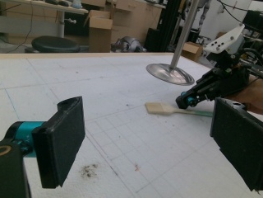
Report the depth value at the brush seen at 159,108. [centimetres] About 34.4 centimetres from the camera.
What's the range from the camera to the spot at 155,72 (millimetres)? Looks like 506 millimetres.
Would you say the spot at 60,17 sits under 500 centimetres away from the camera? Yes.
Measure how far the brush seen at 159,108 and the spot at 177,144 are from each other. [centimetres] Estimated: 9.3 centimetres.
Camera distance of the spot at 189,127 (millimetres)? Roughly 310 millimetres.
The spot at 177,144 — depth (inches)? I'd say 10.4 inches.
